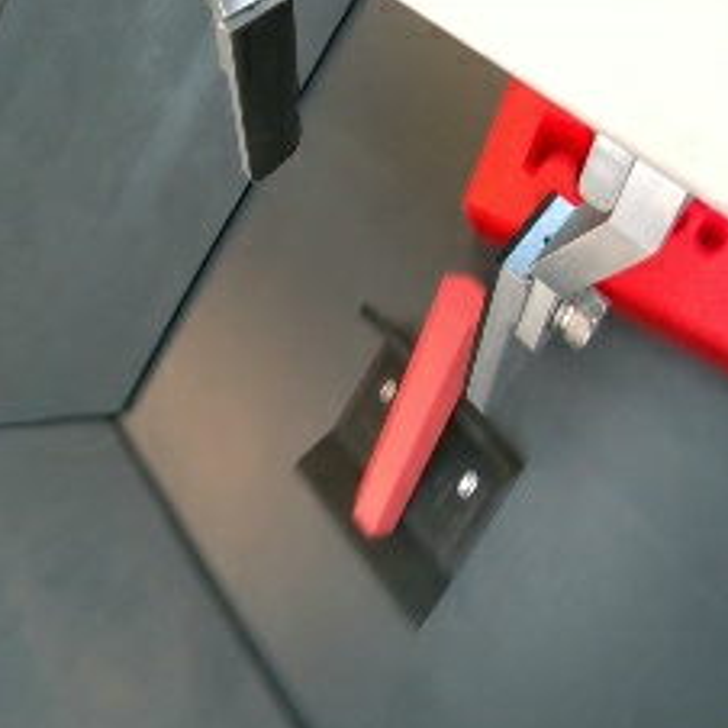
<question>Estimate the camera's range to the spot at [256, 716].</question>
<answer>14.9 in</answer>
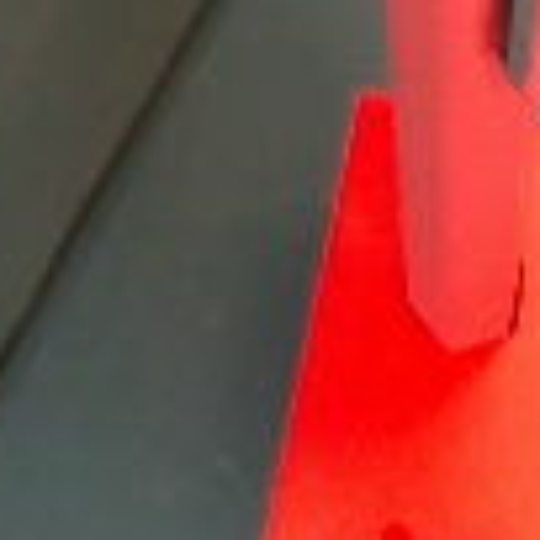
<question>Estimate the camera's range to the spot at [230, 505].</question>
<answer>10.9 in</answer>
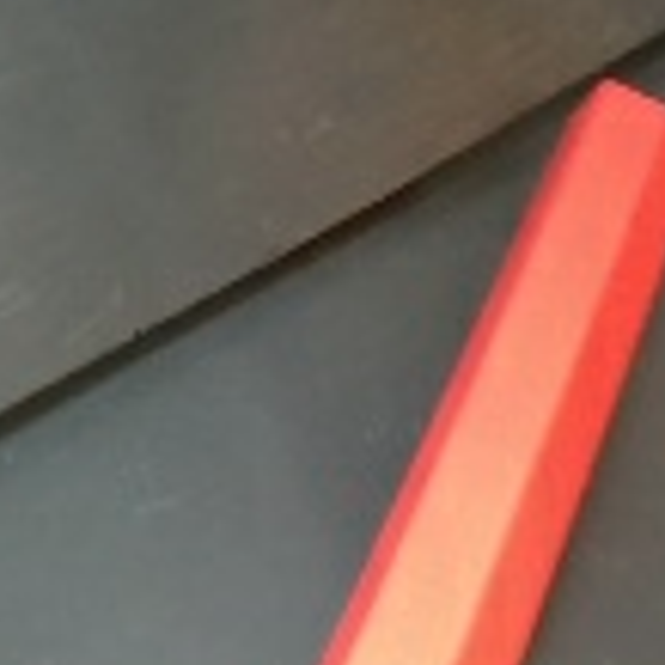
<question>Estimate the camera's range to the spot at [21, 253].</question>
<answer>8.7 in</answer>
